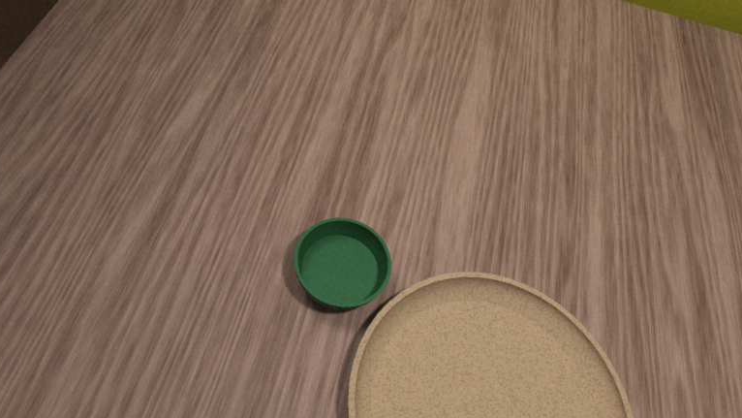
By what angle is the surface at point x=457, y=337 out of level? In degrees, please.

0

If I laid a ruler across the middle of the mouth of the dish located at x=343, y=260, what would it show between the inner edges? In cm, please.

6.0

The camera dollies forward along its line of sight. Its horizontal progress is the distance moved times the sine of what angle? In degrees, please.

33

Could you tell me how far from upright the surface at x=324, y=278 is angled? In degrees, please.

90

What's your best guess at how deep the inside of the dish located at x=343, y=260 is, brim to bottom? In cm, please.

1.5

